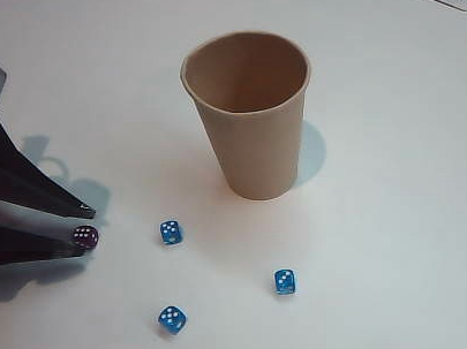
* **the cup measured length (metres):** 0.103
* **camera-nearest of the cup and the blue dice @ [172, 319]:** blue dice
